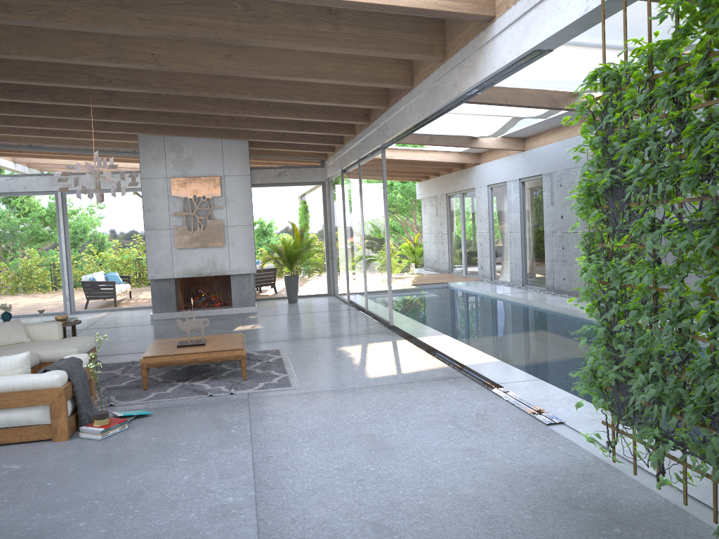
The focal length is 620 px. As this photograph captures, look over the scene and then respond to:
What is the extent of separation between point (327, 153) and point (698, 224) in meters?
11.5

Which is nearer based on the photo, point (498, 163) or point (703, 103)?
point (703, 103)

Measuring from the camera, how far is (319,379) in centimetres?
642

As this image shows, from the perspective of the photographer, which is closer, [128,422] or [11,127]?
[128,422]

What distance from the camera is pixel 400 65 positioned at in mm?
7162

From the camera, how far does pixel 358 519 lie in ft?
10.7

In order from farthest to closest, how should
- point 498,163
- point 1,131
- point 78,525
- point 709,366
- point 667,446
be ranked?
point 498,163
point 1,131
point 78,525
point 667,446
point 709,366

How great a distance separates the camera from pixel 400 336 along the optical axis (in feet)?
28.8

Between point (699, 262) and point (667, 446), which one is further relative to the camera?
point (667, 446)

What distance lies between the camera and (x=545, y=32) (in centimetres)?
421

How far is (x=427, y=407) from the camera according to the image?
17.1ft

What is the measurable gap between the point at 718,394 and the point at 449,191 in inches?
642

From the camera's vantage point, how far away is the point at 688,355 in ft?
9.87

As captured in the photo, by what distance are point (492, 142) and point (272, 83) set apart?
7128 millimetres

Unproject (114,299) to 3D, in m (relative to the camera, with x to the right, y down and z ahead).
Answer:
(-5.41, 0.66, 13.77)

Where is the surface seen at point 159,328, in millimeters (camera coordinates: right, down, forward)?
(-3413, 1014, 10639)

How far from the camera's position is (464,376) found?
6228mm

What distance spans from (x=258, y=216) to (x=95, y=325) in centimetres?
444

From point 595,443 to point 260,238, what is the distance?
11.0m

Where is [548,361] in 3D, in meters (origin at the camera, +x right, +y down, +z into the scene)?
(2.12, 1.03, 6.96)

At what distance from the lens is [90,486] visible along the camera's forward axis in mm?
3887

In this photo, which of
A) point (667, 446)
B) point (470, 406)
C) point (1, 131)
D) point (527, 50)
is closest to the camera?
point (667, 446)

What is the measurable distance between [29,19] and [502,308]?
872cm
